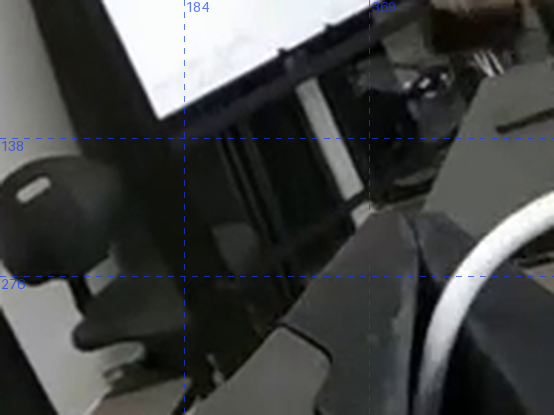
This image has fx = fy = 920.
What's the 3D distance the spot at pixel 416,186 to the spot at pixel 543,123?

Approx. 8.0 feet

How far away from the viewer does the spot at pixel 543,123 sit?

Approx. 3.9 feet

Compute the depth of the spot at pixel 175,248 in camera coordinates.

Approx. 2.4 feet

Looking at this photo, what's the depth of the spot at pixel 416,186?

Approx. 11.9 feet

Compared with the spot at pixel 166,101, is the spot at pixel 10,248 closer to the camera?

Yep

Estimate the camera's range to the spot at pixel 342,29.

Approx. 10.4 feet

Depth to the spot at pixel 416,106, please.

Approx. 12.1 feet

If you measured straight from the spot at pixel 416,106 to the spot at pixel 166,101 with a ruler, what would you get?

Approx. 4.0 feet

